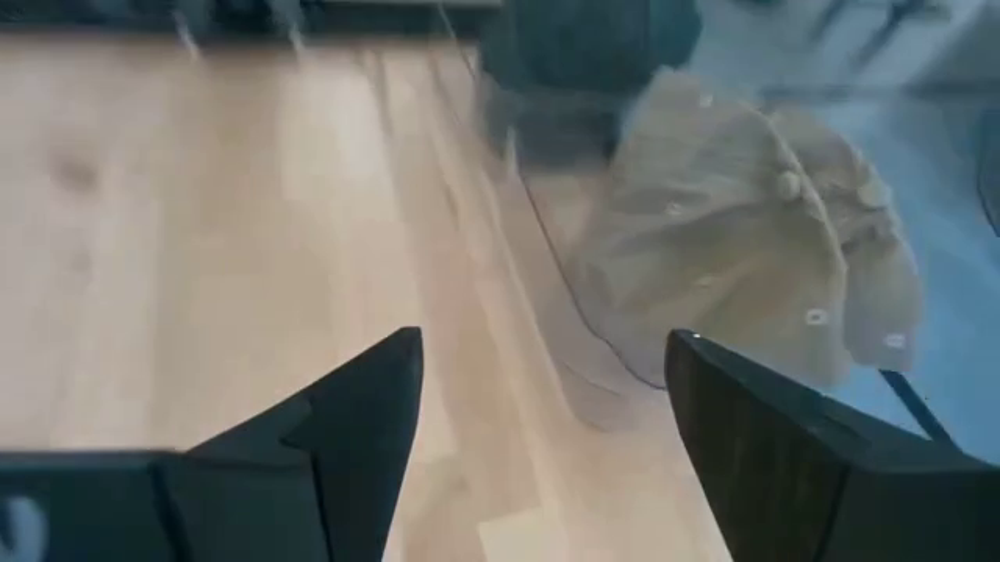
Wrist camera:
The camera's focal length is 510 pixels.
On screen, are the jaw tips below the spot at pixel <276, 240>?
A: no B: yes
B

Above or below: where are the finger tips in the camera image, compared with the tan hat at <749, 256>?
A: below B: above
A

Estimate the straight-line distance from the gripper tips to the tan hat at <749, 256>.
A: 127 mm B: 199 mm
B

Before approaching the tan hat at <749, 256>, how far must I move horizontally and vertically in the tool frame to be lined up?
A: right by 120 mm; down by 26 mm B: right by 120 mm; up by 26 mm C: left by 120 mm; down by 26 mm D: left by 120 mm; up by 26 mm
A

